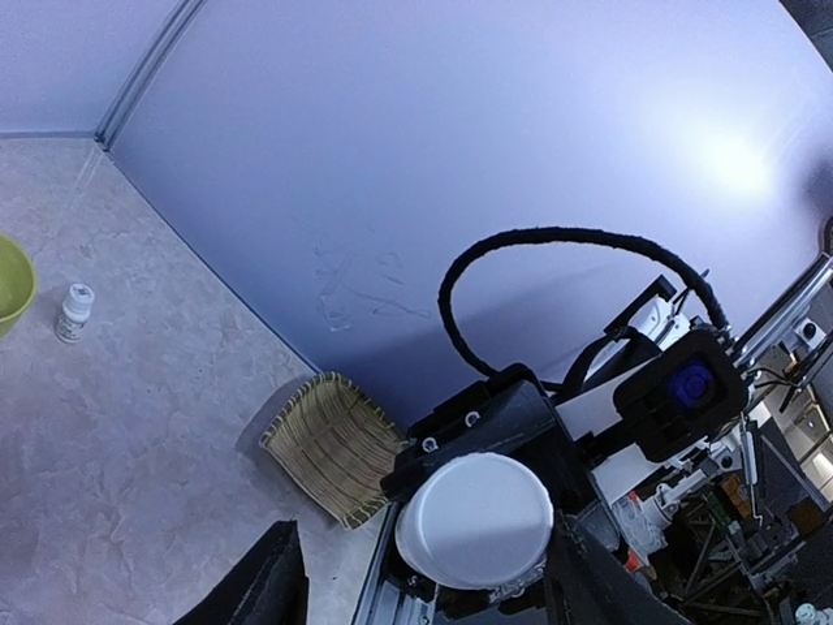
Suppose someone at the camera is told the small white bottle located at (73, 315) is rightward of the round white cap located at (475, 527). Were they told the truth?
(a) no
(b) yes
(a)
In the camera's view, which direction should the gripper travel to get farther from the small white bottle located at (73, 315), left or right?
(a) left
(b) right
(b)
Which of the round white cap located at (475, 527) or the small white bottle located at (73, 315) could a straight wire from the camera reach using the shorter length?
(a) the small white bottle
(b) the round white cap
(b)
